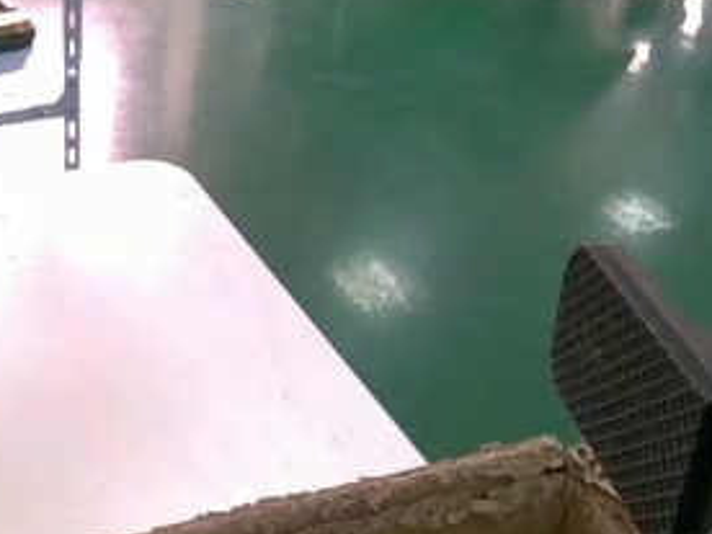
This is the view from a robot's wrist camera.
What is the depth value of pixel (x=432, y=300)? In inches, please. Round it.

80 inches

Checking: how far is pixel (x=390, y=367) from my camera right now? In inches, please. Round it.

74 inches

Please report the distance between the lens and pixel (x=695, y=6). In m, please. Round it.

3.28 meters

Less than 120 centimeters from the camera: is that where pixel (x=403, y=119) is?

no

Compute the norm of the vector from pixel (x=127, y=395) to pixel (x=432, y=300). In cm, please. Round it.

128 centimeters

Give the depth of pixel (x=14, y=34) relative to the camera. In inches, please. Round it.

63 inches

